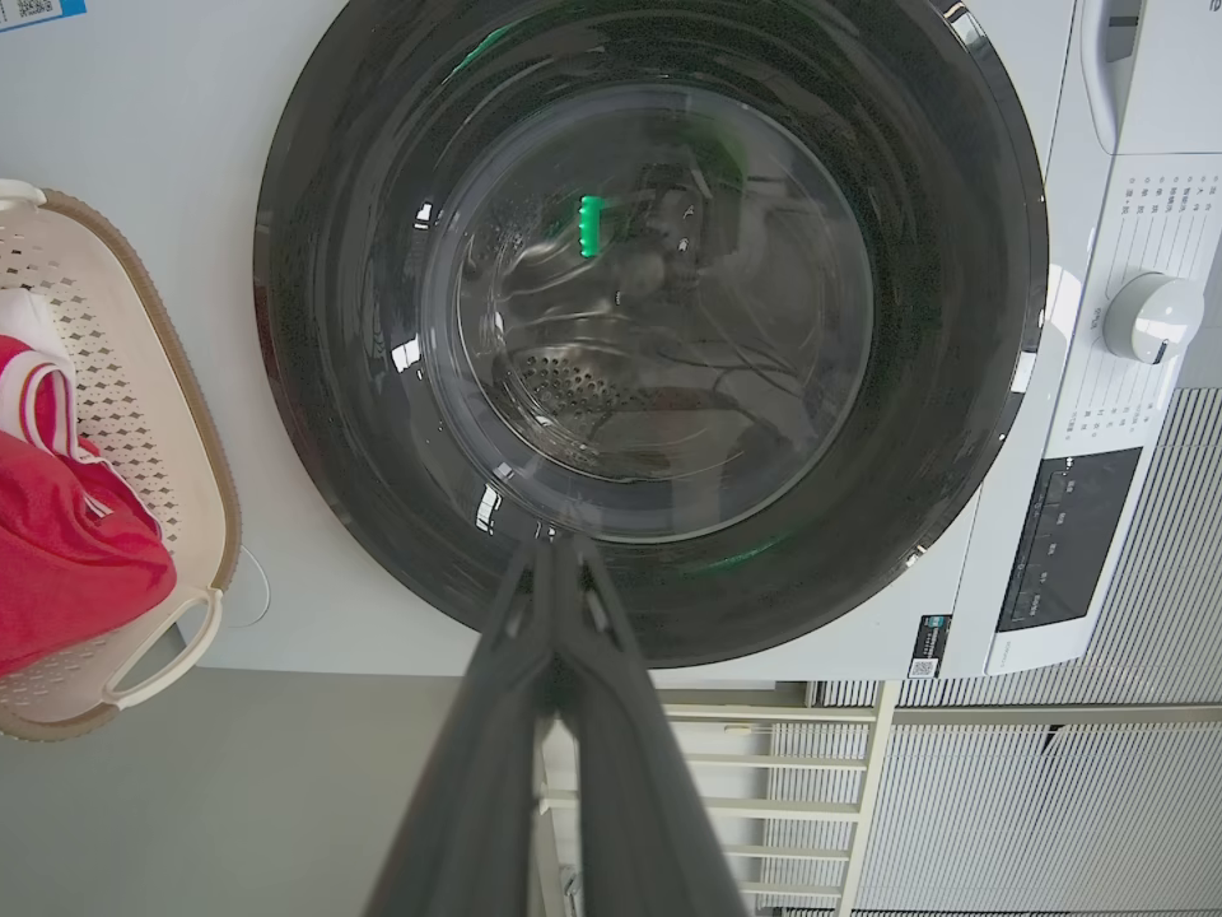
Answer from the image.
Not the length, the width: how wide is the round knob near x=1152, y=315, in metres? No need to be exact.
0.05 m

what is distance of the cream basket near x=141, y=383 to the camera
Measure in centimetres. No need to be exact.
42 cm

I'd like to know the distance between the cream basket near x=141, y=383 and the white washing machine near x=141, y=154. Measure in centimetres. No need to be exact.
15 cm

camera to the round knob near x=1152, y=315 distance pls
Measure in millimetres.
341 mm

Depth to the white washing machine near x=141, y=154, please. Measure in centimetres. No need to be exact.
38 cm

